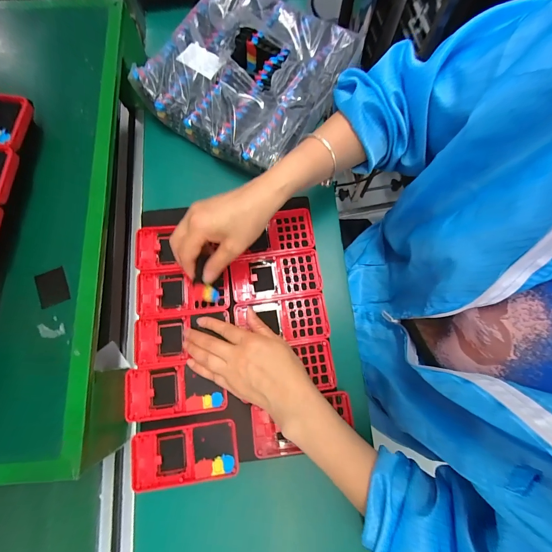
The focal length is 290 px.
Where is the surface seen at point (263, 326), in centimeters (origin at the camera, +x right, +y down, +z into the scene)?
(-1.6, 6.3, 36.4)

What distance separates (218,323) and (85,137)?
0.28 metres

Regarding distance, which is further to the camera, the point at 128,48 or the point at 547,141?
the point at 128,48

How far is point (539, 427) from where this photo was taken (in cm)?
17.7

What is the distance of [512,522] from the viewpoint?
0.21 metres

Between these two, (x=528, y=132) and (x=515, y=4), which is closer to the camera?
(x=528, y=132)

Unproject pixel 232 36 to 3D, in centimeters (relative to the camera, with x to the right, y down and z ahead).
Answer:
(-6.8, -37.8, 46.4)

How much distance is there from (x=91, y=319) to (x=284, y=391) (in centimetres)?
22.0

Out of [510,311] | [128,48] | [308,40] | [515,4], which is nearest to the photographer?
[510,311]

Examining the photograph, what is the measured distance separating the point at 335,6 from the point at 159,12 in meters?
1.46

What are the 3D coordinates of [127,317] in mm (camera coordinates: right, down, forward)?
(-209, 58, 413)

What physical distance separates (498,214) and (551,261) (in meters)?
0.06

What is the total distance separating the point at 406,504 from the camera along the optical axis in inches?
10.88

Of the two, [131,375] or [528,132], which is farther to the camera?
[131,375]

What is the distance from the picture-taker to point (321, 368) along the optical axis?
1.252ft

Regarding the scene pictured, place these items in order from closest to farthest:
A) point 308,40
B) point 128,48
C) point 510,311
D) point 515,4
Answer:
point 510,311 < point 515,4 < point 128,48 < point 308,40

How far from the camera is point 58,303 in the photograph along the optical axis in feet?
1.00

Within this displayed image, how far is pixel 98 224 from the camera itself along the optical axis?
1.119ft

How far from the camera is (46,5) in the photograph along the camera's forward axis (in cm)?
41.0

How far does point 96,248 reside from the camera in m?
0.34

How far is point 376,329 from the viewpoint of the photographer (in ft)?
1.43

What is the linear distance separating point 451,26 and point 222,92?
43.6 centimetres

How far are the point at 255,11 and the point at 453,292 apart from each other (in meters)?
0.55
